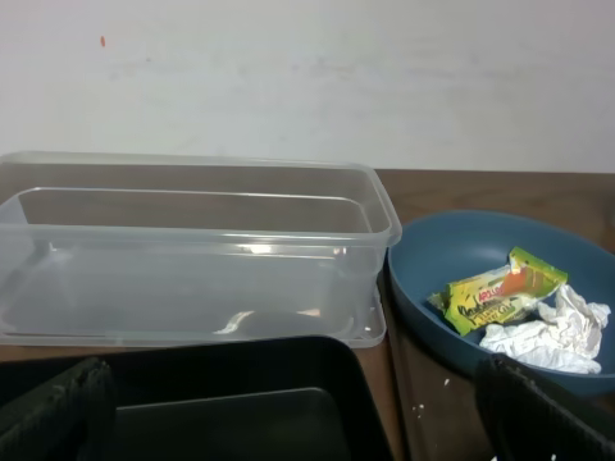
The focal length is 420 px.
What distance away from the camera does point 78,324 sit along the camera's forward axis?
0.996 feet

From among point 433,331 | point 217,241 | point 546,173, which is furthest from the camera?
point 546,173

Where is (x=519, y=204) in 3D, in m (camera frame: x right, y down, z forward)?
(0.276, -0.034, 0.551)

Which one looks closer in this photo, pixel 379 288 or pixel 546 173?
pixel 379 288

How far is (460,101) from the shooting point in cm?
58.3

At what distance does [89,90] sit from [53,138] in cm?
9.2

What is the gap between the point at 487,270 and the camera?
40.2cm

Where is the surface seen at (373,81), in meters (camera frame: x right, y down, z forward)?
(0.088, -0.199, 0.559)

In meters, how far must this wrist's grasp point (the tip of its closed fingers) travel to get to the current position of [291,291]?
0.191

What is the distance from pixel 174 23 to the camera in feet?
1.659

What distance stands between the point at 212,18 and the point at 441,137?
350 millimetres

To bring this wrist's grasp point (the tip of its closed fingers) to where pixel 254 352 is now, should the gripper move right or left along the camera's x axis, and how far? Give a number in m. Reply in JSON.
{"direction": "left", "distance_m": 0.030}

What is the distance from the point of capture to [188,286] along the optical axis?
283mm

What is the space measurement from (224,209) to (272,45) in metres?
0.259

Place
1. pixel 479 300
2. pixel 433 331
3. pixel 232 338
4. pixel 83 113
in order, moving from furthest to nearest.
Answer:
pixel 83 113 → pixel 479 300 → pixel 232 338 → pixel 433 331

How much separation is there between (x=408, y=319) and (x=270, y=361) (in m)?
0.111

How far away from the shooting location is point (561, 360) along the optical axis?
0.293 meters

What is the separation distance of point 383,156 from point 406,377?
15.08 inches

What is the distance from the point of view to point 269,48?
1.732ft

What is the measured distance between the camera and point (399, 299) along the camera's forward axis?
1.042 feet

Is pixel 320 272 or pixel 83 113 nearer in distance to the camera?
pixel 320 272

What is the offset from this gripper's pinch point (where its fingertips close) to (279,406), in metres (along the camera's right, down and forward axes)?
(-0.014, 0.081, 0.176)

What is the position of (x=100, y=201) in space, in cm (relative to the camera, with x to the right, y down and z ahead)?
(-19.1, -2.7, 37.6)

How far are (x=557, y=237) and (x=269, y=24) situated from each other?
403 millimetres

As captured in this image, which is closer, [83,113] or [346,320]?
[346,320]

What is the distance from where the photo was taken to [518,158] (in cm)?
63.3

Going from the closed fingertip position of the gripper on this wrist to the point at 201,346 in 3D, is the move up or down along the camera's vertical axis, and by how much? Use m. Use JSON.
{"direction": "down", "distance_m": 0.039}
